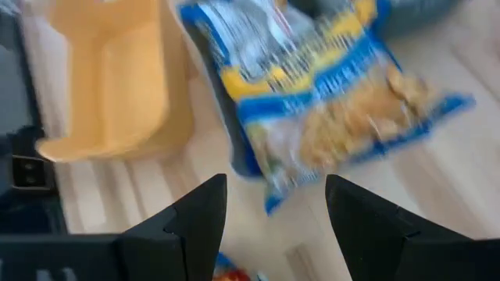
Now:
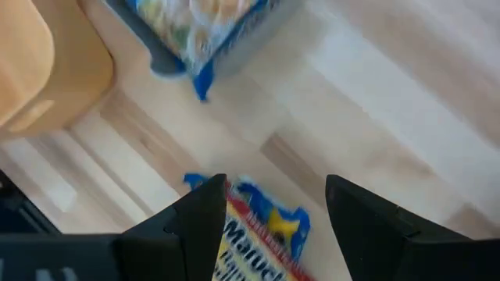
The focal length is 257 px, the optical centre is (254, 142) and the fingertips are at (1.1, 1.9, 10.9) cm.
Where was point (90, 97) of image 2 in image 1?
[161, 146]
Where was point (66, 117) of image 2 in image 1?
[134, 157]
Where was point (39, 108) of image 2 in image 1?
[118, 152]
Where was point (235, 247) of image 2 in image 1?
out of view
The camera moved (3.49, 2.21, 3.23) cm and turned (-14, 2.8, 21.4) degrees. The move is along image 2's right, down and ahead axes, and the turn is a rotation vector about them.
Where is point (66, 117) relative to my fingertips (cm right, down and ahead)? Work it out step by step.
Same point in image 1: (134, 157)
Lens distortion: small
Without the rotation = (134, 157) rotated by (14, -2.8, -21.4) degrees = (122, 141)
Shift in x = 122 - 66 = 56 px
Pixels from centre = 122 - 254 = -132 px
Depth = (focal length * move right - pixels from centre * move ahead) / shift = (257 * 3.49 - (-132) * 3.23) / 56 = (896.93 - (-426.36)) / 56 = 1323.29 / 56 = 23.6 cm
Right of the camera ~ -17.6 cm
Down from the camera ~ -2.3 cm
Offset = (right, down, depth) - fingertips = (-17.6, -2.3, 23.6) - (1.1, 1.9, 10.9) = (-18.7, -4.2, 12.7) cm
Between the fingers? no
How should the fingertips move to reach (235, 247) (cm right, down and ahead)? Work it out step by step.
Same point in image 1: out of view, so can't triangulate
Estimated depth ~ 18.5 cm
Right of the camera = (x - centre x) * depth / focal length = (235 - 254) * 18.5 / 257 = -1.4 cm
Down from the camera = (y - centre y) * depth / focal length = (247 - 142) * 18.5 / 257 = 7.6 cm
Offset = (right, down, depth) - fingertips = (-1.4, 7.6, 18.5) - (1.1, 1.9, 10.9) = (-2.5, 5.7, 7.6) cm
Between the fingers? no
